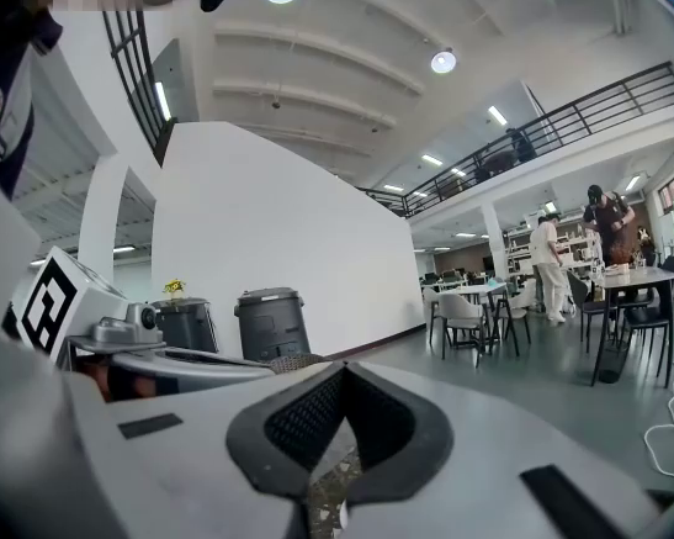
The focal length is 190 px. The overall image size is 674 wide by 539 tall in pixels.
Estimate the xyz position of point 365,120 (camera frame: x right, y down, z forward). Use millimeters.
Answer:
(801, -4504, 4683)

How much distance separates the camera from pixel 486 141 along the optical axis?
13.877 ft

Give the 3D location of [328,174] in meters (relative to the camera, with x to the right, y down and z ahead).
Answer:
(-0.140, -1.427, 2.620)

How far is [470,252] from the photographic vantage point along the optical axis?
601.6 centimetres

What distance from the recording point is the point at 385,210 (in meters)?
2.99

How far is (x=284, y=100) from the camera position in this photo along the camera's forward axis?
3.76 meters

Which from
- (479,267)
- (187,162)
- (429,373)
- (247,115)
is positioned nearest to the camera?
(429,373)

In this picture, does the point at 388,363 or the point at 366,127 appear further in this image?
the point at 366,127

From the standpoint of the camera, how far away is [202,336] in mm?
1241

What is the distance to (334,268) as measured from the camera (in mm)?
2419

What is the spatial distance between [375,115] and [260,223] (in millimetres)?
5055

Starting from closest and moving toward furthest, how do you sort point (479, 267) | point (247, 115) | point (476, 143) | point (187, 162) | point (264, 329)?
point (264, 329), point (187, 162), point (247, 115), point (476, 143), point (479, 267)

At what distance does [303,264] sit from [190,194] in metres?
1.60

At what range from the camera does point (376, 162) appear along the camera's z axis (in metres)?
6.09

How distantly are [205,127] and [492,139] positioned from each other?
7454 mm

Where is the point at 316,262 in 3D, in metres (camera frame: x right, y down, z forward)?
(-0.264, -0.092, 2.325)

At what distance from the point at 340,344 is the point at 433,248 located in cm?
589.5

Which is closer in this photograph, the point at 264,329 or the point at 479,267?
the point at 264,329

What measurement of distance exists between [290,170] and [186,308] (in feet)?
6.81

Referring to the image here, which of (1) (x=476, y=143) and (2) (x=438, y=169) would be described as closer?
(1) (x=476, y=143)

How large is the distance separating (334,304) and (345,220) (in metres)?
1.19

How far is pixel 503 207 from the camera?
10.437ft

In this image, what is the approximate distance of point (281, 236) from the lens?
217.8cm
